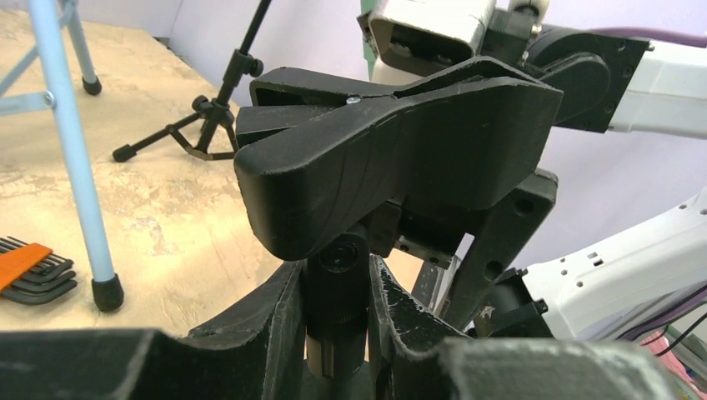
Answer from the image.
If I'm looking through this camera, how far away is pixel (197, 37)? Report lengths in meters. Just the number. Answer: 0.749
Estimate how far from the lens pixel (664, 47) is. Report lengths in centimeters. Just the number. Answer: 21.8
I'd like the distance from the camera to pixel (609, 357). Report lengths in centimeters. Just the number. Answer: 3.2
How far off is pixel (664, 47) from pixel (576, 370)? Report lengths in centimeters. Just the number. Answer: 27.4
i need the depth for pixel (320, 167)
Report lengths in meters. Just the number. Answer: 0.071
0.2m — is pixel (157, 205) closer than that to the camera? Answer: no
